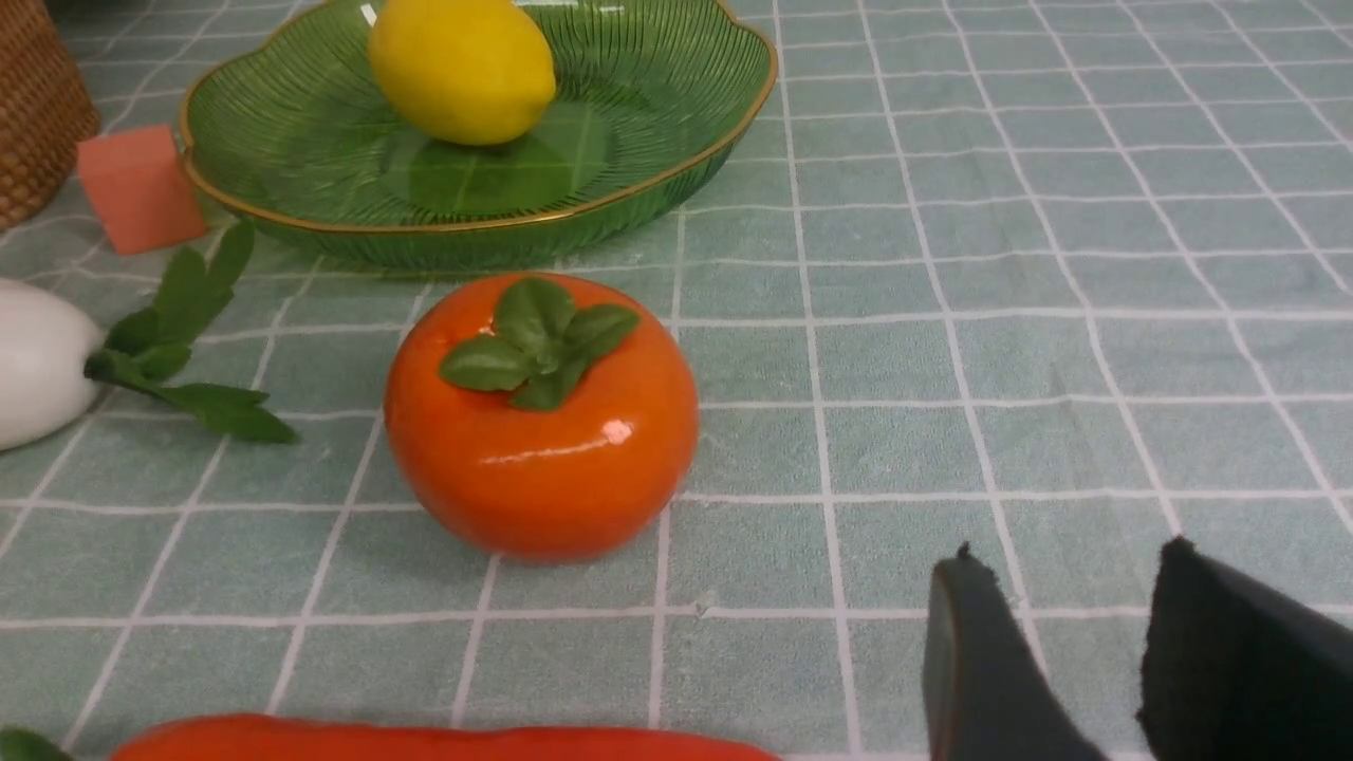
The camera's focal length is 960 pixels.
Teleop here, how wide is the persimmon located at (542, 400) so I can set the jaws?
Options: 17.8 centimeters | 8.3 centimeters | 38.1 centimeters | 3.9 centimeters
8.3 centimeters
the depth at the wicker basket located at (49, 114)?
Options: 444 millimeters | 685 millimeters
444 millimeters
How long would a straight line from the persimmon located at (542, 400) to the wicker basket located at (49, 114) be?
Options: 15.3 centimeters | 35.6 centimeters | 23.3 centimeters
35.6 centimeters
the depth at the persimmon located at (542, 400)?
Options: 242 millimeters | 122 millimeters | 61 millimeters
242 millimeters
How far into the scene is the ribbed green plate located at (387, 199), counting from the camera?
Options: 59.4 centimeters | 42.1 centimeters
42.1 centimeters
